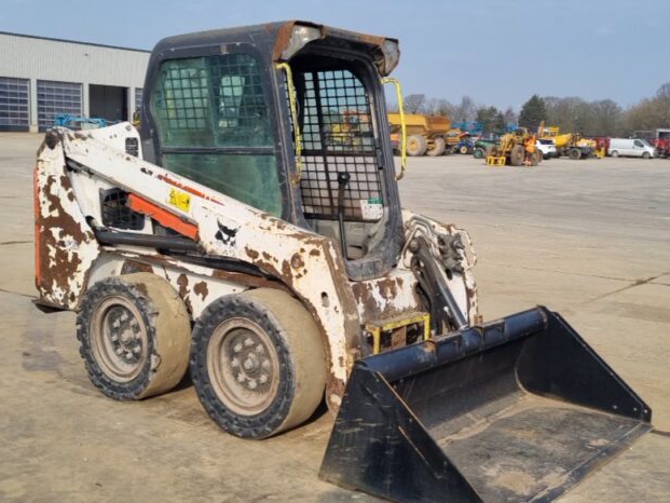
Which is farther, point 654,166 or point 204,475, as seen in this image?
point 654,166

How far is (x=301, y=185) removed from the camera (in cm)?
579

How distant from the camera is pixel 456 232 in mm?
5579

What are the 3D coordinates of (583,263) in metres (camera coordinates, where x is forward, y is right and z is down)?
(11.43, 3.38, 0.17)

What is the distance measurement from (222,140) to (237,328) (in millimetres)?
1276

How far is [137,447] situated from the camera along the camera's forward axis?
14.6ft

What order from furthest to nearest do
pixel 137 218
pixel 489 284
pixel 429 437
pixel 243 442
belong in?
pixel 489 284 > pixel 137 218 > pixel 243 442 > pixel 429 437

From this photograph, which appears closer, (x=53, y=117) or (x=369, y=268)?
(x=369, y=268)

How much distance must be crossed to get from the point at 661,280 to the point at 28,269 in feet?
24.9

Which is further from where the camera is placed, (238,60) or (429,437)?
(238,60)

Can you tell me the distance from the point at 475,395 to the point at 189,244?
1.89 meters

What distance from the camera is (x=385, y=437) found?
12.3 ft

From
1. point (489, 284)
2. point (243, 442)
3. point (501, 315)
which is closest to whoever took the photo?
point (243, 442)

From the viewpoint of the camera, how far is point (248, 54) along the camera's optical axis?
4841mm

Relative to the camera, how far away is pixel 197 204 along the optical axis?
4.81m

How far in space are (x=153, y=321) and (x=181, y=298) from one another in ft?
1.00

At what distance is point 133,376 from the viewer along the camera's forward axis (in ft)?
16.8

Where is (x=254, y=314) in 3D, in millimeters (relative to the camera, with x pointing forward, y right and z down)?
(4349, -419, 327)

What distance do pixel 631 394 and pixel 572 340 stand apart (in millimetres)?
458

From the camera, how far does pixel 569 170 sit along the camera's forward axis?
39839 mm

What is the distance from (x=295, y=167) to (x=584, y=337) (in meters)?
3.65

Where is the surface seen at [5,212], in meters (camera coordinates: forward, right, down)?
(15.18, -5.94, -0.71)

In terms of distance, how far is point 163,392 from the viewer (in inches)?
205
